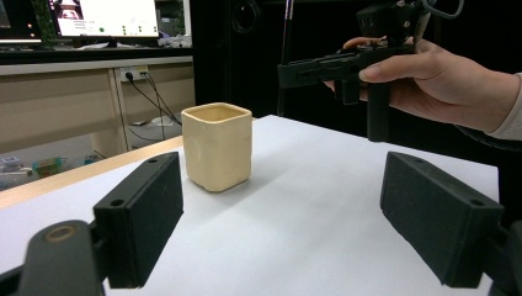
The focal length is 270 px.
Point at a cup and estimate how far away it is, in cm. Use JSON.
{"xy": [218, 147], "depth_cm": 34.8}
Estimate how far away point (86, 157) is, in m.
1.849
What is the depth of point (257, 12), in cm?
124.7
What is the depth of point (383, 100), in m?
0.304
